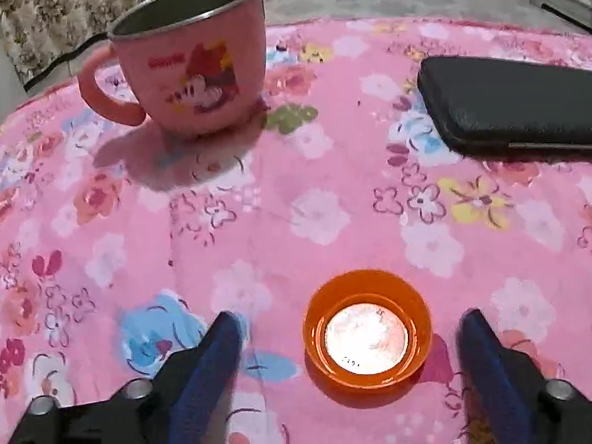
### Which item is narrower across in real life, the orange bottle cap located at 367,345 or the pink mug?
The orange bottle cap

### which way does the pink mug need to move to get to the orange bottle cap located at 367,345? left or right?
Right

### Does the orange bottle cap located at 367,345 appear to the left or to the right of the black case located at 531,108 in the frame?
Left

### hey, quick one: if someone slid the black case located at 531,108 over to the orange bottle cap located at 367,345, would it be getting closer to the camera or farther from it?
Closer

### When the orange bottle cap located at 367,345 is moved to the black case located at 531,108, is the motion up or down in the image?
Up

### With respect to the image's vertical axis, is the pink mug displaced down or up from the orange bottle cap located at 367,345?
Up

